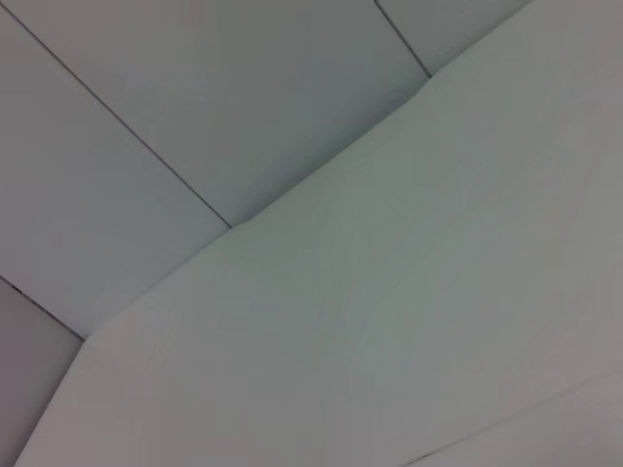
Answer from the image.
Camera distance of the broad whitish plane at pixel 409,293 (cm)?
49.4
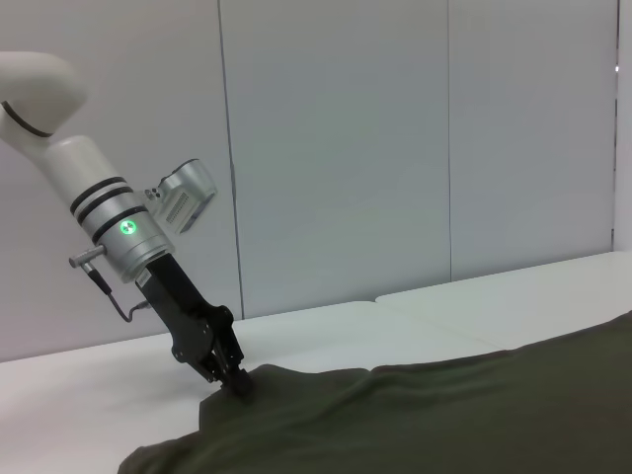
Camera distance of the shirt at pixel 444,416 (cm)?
51.9
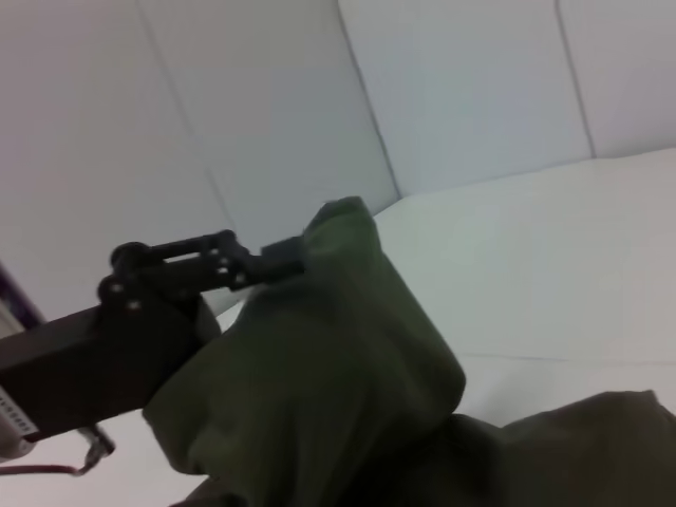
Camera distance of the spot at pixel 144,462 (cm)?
60.2
